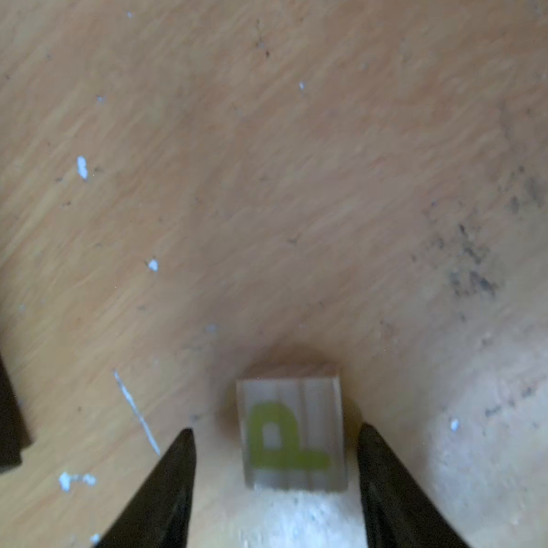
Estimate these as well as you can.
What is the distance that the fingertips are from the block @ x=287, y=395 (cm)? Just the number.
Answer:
1.8
